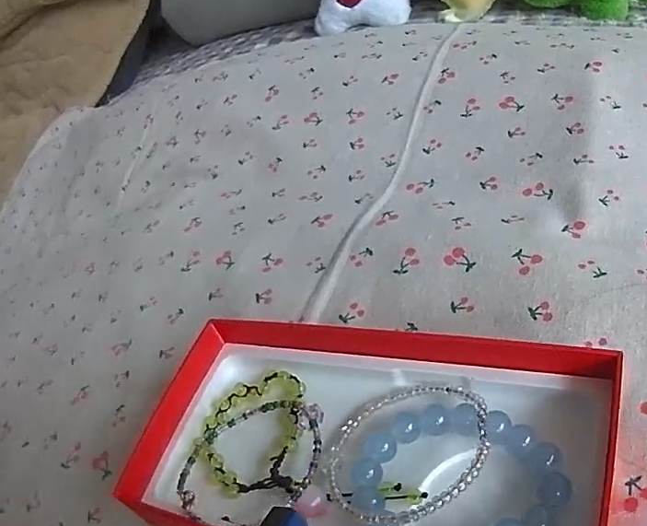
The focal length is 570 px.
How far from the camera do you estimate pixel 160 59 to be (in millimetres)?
914

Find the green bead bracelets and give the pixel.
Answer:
(248, 445)

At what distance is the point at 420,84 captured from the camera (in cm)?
42.0

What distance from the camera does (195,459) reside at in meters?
0.221

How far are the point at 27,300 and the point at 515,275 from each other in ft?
1.370

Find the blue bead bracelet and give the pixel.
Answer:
(478, 491)

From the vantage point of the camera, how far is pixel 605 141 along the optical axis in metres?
0.317

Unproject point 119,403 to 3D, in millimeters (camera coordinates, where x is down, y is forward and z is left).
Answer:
(74, 309, 122)

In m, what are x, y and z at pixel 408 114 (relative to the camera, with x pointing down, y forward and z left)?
(-0.110, 0.409, -0.058)

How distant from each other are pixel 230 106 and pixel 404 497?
0.414 meters

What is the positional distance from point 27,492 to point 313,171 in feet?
0.955

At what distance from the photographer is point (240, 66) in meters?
0.533

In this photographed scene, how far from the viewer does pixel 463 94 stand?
0.396 meters

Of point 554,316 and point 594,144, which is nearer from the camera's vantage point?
point 554,316

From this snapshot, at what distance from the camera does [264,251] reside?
36.3 centimetres

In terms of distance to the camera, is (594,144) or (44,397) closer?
(594,144)

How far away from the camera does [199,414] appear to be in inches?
9.31

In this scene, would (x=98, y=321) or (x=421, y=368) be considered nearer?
(x=421, y=368)

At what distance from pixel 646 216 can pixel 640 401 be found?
0.123 meters
